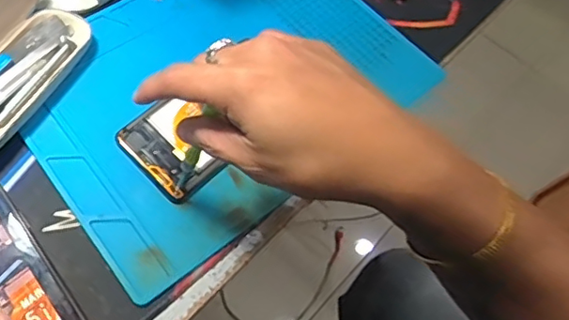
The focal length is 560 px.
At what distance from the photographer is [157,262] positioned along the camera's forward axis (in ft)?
1.293

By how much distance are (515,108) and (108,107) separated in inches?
56.99

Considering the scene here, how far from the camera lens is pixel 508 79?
164.8 centimetres

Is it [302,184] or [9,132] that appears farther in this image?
[9,132]

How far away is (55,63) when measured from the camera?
1.381ft

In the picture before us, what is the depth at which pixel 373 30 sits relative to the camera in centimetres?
55.1

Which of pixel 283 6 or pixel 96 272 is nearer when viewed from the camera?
pixel 96 272

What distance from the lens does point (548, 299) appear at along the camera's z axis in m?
0.336

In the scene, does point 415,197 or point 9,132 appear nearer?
point 415,197

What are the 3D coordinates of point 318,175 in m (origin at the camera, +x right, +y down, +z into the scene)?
(0.014, 0.006, 0.277)

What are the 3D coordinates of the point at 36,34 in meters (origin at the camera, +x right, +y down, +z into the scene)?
(-0.204, -0.103, 0.427)

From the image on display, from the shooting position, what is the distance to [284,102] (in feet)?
0.896

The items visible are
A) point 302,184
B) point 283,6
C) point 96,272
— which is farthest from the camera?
point 283,6

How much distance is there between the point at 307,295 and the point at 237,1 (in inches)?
28.04

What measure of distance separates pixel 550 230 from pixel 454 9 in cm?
30.9

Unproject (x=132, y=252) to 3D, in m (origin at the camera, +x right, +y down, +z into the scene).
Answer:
(-0.107, 0.066, 0.392)

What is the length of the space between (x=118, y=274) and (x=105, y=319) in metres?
0.030

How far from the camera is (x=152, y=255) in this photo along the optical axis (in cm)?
39.5

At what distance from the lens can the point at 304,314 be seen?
1.105 meters

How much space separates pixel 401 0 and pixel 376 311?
1.110 feet

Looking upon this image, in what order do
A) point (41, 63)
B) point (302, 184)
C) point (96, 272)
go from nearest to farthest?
1. point (302, 184)
2. point (96, 272)
3. point (41, 63)

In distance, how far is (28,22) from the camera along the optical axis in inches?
16.94

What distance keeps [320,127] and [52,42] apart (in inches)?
10.62
